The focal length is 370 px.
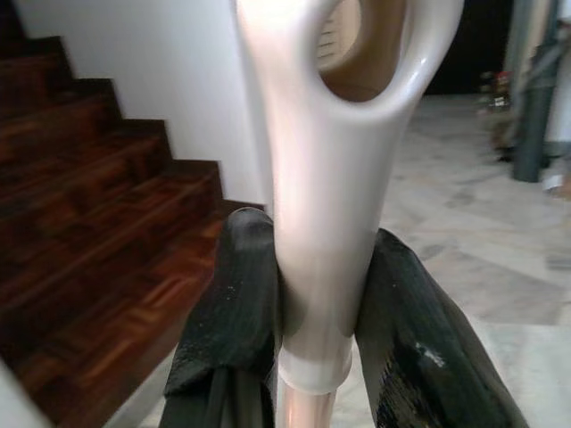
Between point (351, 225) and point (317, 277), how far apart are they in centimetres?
1.4

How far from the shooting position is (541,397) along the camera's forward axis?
32.71 inches

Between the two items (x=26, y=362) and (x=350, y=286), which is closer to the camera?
(x=350, y=286)

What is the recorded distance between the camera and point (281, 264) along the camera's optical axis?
0.074 metres

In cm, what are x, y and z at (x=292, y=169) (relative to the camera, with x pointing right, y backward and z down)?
(0.1, -6.2, -0.7)

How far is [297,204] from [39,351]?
1.070 metres

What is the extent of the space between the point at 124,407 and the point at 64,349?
8.15 inches

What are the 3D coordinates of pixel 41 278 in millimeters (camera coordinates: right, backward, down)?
(-610, -891, 166)

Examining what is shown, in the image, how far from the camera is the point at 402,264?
0.075 meters

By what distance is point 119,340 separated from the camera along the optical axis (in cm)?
88.8

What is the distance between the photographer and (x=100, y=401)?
791 millimetres

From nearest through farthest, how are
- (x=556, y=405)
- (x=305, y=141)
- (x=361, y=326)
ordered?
(x=305, y=141) < (x=361, y=326) < (x=556, y=405)

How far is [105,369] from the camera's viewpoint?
83.1 cm

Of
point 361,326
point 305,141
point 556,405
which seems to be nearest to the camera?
point 305,141

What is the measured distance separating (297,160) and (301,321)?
0.039 m

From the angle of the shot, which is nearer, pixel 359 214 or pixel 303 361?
pixel 359 214

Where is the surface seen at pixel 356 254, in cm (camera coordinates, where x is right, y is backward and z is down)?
(1.3, -7.0, 0.8)

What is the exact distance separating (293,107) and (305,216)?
0.019 m

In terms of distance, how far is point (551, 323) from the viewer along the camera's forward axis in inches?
38.72

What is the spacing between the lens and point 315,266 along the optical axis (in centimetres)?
7.0

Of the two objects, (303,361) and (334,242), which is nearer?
(334,242)

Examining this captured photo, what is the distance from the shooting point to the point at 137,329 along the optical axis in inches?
35.90
